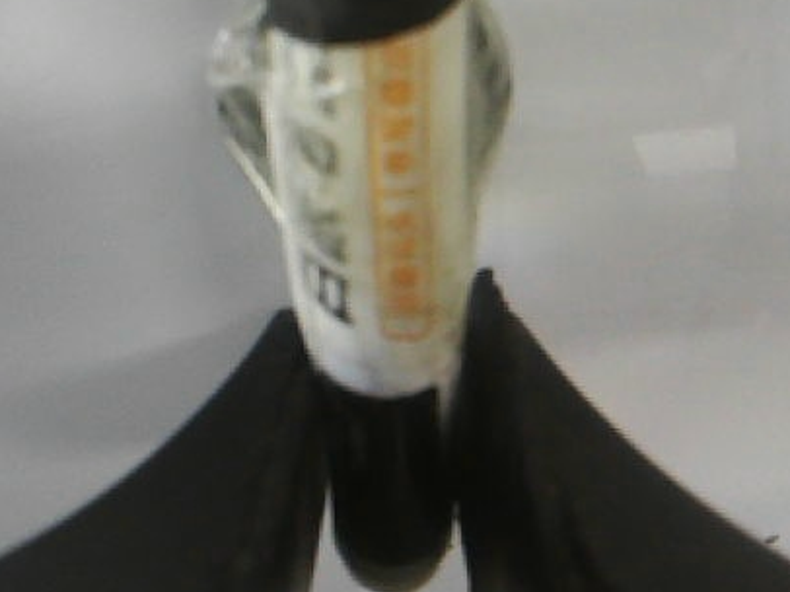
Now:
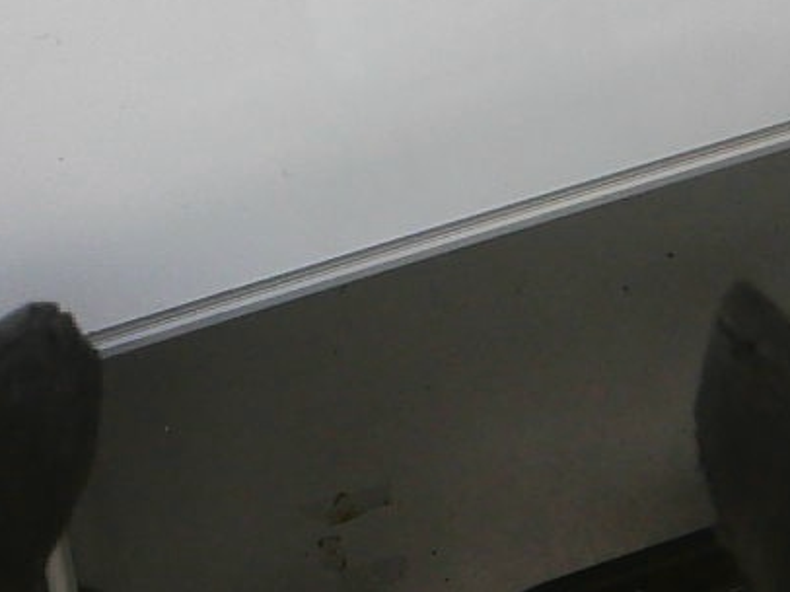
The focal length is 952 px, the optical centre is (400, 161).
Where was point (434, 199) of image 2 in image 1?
out of view
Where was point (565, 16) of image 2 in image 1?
out of view
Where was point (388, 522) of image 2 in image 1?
out of view
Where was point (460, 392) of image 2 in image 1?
out of view
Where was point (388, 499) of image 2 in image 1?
out of view
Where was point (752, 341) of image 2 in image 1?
on the gripper
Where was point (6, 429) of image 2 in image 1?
on the gripper
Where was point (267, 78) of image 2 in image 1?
out of view
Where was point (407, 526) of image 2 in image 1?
out of view
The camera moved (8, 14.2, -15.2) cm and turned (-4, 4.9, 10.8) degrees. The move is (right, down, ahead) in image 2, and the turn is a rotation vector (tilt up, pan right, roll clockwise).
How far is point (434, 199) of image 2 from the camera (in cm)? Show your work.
In image 1: out of view, so can't triangulate
Depth by eye ≈ 43.7 cm
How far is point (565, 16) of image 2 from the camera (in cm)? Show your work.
In image 1: out of view, so can't triangulate
Depth by eye ≈ 39.0 cm
